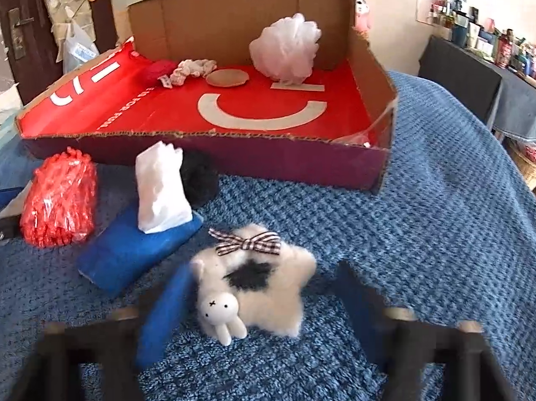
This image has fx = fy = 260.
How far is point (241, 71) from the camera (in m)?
0.316
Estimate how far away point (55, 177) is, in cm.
12.2
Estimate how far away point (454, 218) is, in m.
0.140
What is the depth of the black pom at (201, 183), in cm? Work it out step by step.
Real span: about 3.3 cm
Opposite edges: (193, 151), (206, 203)
Span in the image = sqrt((206 - 193)^2 + (203 - 151)^2) = 54 px
Depth = focal length * real span / span in the image = 260 * 3.3 / 54 = 15.9 cm
